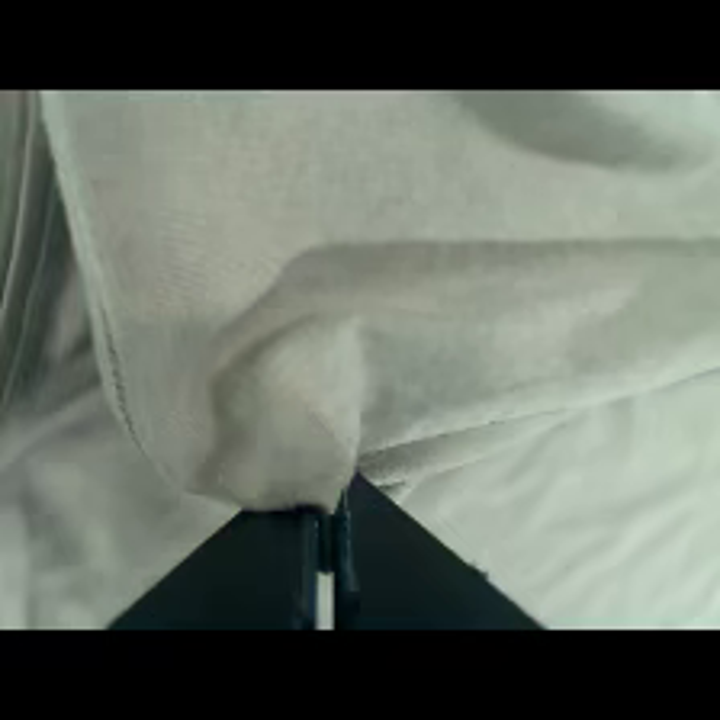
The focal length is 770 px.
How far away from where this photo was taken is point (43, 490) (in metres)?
0.175

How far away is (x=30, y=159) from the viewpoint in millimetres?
143

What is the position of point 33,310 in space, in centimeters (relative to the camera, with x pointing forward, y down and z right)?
(15.6, -1.3, -6.1)

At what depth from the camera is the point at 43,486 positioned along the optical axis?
0.573ft

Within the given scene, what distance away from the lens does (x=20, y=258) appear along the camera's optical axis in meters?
0.150

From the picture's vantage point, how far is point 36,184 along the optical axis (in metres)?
0.146

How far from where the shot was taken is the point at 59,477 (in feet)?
0.576

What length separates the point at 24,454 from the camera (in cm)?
17.1

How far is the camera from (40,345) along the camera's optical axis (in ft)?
0.529

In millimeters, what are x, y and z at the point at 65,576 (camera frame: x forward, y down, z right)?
(181, 48, -63)

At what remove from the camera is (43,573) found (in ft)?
0.591
